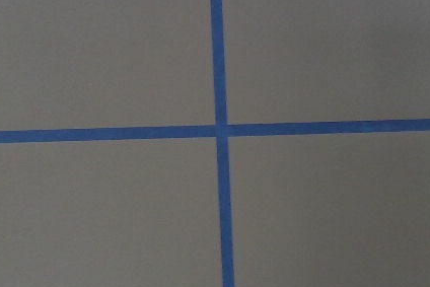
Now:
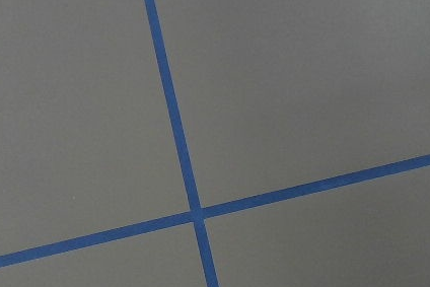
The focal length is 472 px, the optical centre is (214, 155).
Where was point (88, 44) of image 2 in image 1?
out of view
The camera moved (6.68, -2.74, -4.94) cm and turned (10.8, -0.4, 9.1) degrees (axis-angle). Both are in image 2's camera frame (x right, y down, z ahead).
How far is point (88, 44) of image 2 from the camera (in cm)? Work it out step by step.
Same point in image 1: out of view, so can't triangulate
Depth by eye ≈ 45.7 cm
